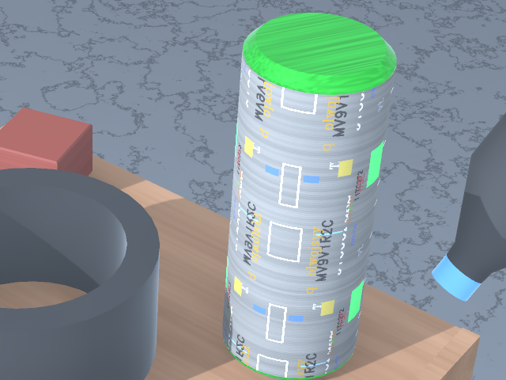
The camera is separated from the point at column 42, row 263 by 55 centimeters.
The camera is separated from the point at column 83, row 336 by 47 centimeters.
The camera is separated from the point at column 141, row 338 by 50 centimeters.
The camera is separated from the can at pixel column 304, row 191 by 46 centimeters.
